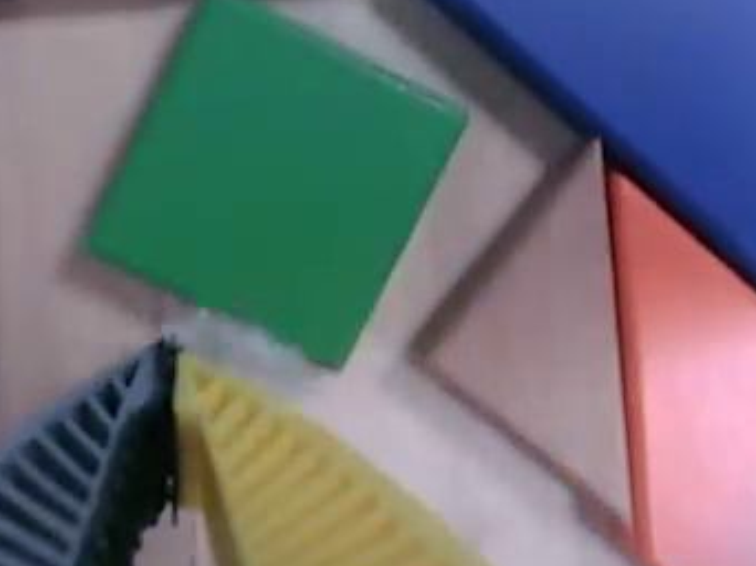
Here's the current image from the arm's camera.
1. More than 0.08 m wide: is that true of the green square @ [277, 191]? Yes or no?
No
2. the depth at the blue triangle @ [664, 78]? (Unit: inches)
Close to 4.8 in.
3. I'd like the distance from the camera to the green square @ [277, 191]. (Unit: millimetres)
The depth is 122 mm.
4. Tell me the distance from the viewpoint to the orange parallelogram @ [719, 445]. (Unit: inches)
The depth is 4.9 in.
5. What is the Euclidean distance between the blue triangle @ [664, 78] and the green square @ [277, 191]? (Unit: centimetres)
roughly 4.9 cm
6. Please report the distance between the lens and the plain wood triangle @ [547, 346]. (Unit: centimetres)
Somewhere near 12.5 cm.
